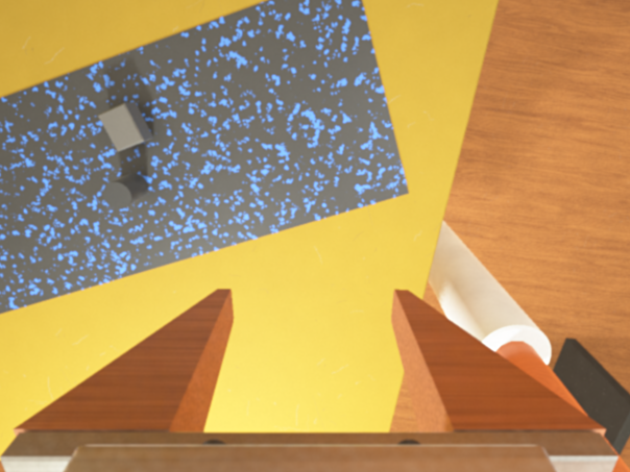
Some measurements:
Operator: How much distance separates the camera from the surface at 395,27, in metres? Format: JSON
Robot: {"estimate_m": 0.374}
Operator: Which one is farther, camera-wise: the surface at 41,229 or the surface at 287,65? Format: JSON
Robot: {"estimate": "surface at 41,229"}
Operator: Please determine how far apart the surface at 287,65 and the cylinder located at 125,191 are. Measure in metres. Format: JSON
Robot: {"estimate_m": 0.198}
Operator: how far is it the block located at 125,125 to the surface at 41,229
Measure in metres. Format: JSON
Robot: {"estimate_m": 0.172}
